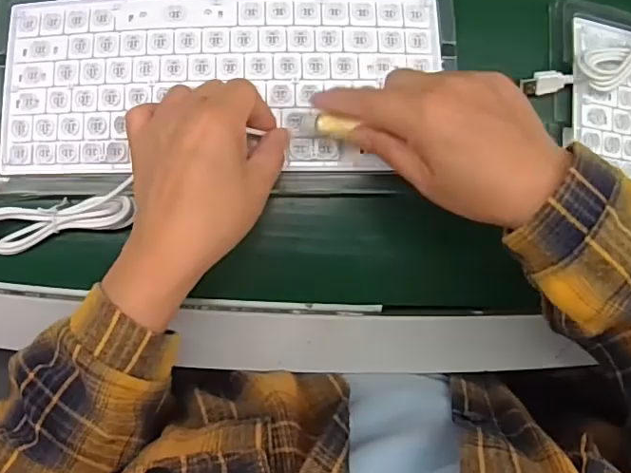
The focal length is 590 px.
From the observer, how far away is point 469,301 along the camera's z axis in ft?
1.37

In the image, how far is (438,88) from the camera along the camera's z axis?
0.29m

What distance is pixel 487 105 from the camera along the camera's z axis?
0.28 metres

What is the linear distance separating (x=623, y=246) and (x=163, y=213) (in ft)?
0.78

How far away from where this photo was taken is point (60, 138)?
0.36m

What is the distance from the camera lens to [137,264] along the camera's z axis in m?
0.29

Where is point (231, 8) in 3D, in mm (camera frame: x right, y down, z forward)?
(-55, -153, 371)

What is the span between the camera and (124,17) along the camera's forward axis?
36.7 centimetres

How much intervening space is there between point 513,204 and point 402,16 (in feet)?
0.58

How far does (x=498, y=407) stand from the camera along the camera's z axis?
0.35 metres

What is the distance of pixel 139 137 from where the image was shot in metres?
0.33

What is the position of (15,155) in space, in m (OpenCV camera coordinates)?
(-0.205, -0.053, 0.362)

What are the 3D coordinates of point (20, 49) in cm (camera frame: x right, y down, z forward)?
(-20.7, -13.1, 36.1)

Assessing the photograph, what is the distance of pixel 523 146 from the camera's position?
27.6cm
